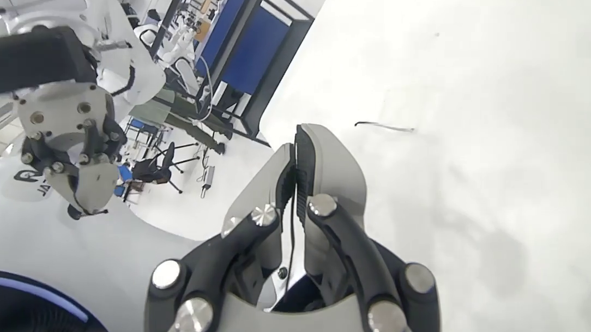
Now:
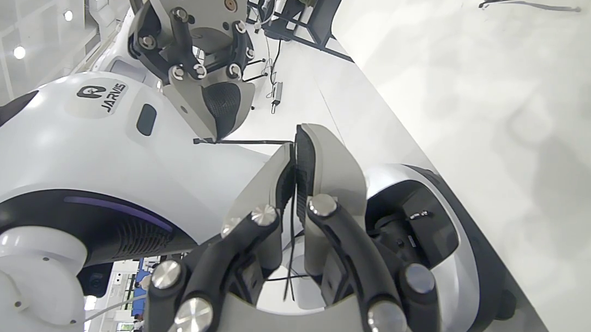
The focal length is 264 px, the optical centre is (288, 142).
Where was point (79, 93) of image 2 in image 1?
[16, 176]
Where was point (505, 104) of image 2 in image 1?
[372, 195]
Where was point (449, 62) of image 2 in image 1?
hidden
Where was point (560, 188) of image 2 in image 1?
[409, 256]
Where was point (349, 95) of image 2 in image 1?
hidden
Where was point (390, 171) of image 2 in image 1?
hidden
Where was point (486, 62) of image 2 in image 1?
[359, 164]
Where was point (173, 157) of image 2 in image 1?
[101, 241]
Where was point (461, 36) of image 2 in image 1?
[344, 145]
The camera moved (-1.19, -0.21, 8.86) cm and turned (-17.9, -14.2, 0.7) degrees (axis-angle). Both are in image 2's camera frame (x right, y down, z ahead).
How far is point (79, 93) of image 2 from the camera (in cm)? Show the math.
Match in image 1: (16, 176)
Lens distortion: too large to triangulate
Estimated depth ≈ 33.5 cm
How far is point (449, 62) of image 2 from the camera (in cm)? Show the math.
Match in image 1: hidden, so can't triangulate
Estimated depth ≈ 38.8 cm
